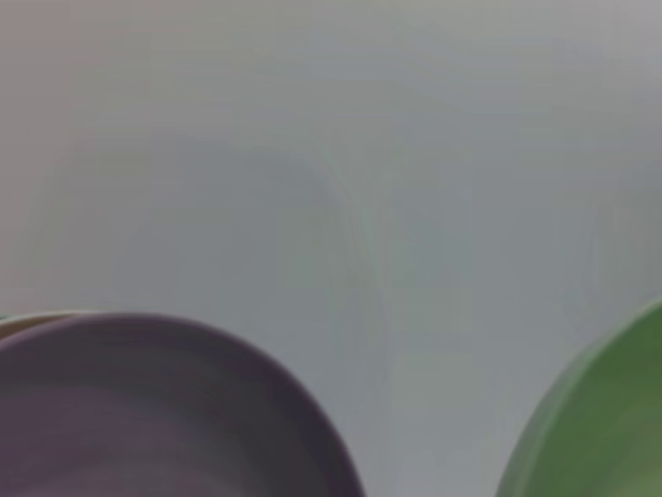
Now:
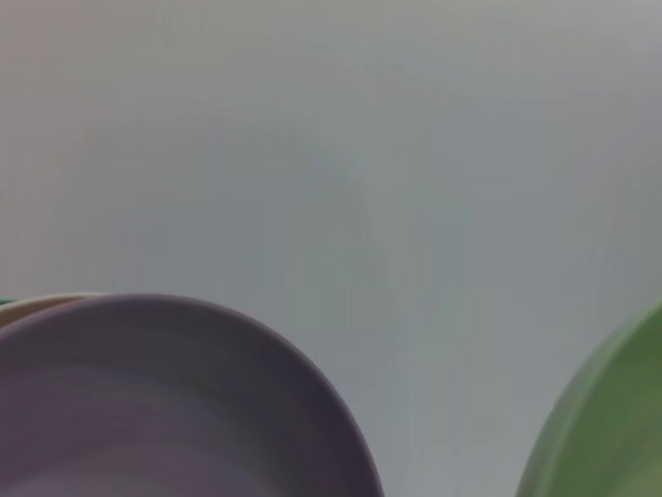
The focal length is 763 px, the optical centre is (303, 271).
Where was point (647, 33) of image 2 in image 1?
[629, 55]
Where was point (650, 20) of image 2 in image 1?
[631, 43]
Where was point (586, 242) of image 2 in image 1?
[569, 260]
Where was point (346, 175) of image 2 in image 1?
[332, 194]
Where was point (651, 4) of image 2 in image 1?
[632, 27]
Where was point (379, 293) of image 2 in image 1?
[366, 311]
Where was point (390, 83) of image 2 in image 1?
[376, 104]
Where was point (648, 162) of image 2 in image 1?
[631, 182]
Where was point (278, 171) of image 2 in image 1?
[265, 190]
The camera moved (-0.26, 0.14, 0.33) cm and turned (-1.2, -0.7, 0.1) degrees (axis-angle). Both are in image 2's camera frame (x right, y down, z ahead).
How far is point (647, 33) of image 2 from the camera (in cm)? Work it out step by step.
Same point in image 1: (629, 55)
Lens distortion: small
With the camera's turn undone = (629, 55) rotated by (1.2, 0.7, -0.1) degrees = (642, 36)
Disparity in x = 642 − 647 = -5 px, too small to triangulate
Estimated depth ≈ 54.1 cm
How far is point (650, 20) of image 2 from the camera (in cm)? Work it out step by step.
Same point in image 1: (631, 43)
Lens distortion: small
With the camera's turn undone = (631, 43) rotated by (1.2, 0.7, -0.1) degrees = (644, 24)
Disparity in x = 644 − 650 = -6 px, too small to triangulate
Estimated depth ≈ 54.2 cm
